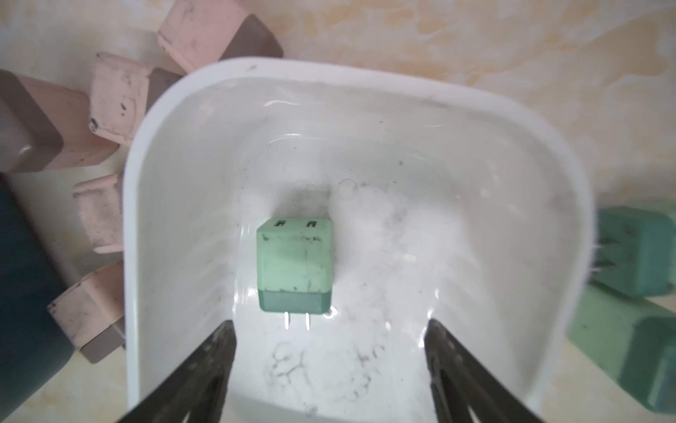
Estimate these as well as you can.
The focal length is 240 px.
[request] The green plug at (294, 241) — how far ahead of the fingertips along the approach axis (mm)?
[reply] Looks like 38 millimeters.
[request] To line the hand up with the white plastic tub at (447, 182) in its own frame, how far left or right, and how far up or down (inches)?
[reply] It's 2.6 inches to the right and 1.5 inches up.
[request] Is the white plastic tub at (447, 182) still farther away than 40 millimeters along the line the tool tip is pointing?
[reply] Yes
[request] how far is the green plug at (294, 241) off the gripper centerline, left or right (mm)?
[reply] Probably 20 millimeters to the left.
